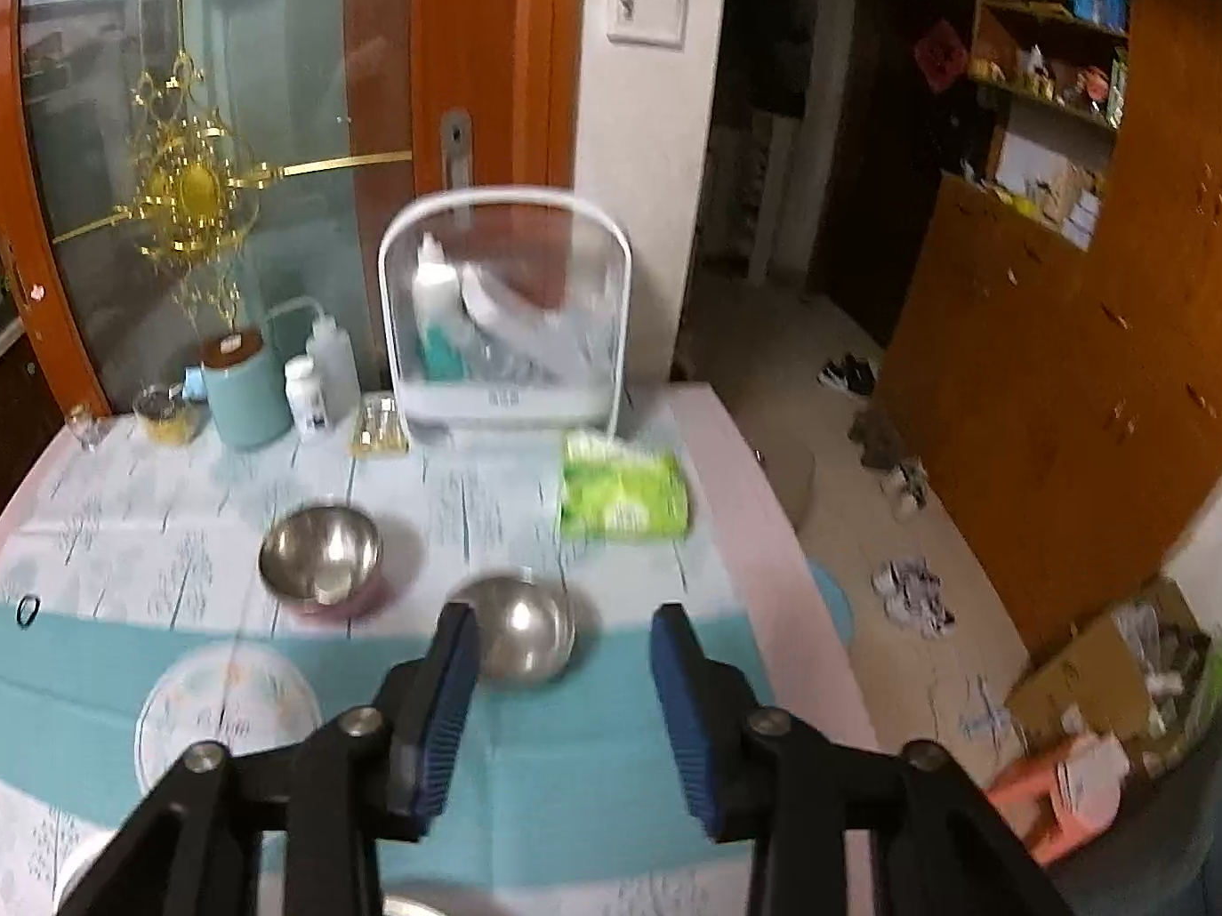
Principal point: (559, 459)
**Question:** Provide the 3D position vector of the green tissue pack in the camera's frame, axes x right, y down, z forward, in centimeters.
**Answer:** (5.4, 1.6, 53.8)

